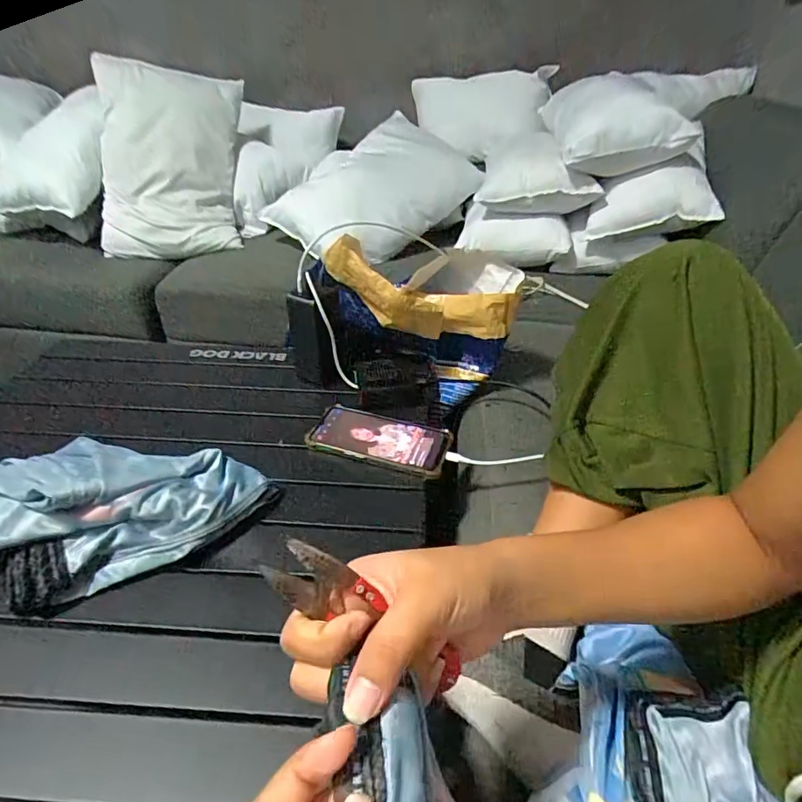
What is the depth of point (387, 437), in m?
0.584
